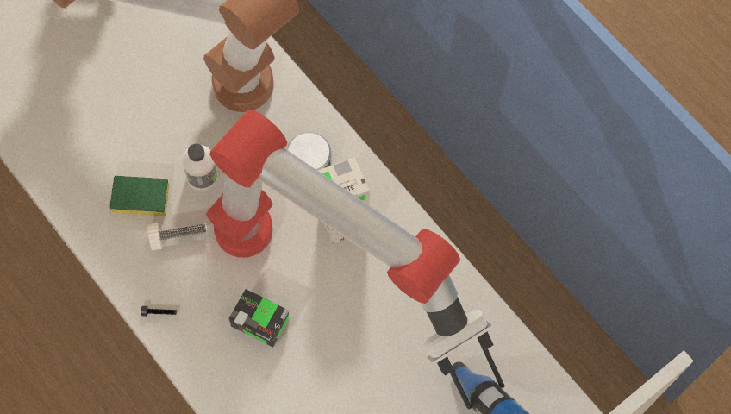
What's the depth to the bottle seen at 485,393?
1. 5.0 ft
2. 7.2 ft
2. 7.2 ft
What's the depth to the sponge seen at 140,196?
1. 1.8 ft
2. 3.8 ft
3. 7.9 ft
3. 7.9 ft
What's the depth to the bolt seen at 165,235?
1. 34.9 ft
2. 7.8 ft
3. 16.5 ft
2. 7.8 ft
